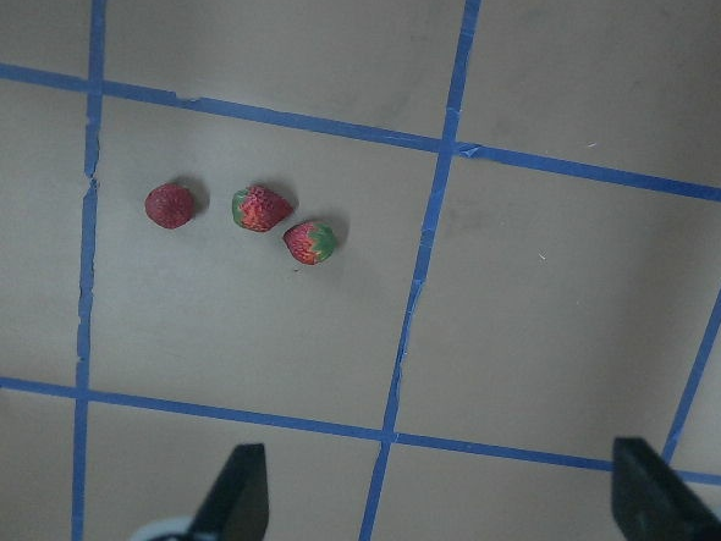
**Question:** the 3d offset from hand to the strawberry located at (259,208) in hand frame
(Unit: mm) A rough figure will do.
**Answer:** 104 mm to the left, 62 mm up and 227 mm forward in the hand's frame.

